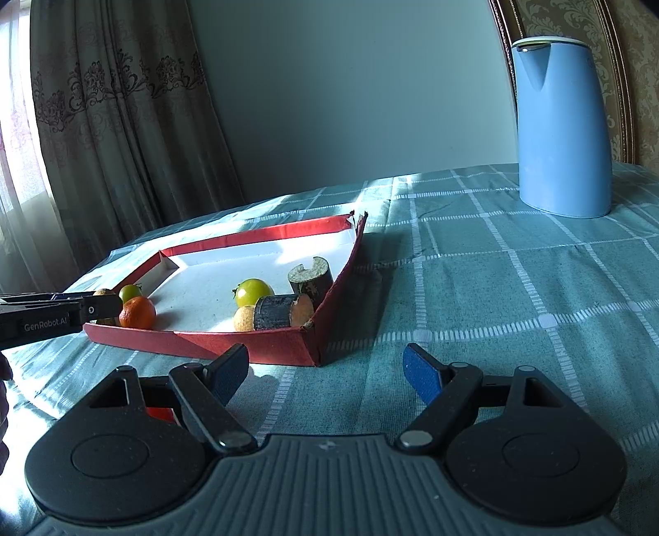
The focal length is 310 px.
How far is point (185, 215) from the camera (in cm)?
113.8
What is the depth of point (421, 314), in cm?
21.8
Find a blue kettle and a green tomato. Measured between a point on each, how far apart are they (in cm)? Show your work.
Blue kettle: at (566, 174), depth ≈ 27.3 cm
Green tomato: at (250, 291), depth ≈ 25.6 cm
Offset in the image plane ≈ 37.9 cm
Depth offset = 27.3 − 25.6 = 1.7 cm
Distance = √(offset in the image plane² + depth offset²) = √(37.9² + 1.7²) = 37.9 cm
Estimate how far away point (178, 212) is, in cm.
110.5
